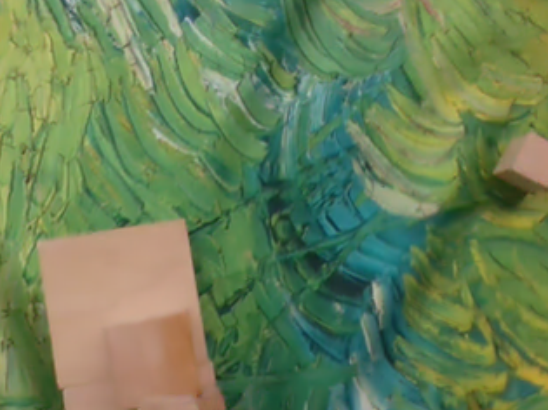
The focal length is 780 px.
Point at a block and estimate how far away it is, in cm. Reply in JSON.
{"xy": [533, 158], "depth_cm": 36.8}
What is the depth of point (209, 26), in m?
0.38
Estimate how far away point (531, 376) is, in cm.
37.8
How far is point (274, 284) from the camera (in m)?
0.38
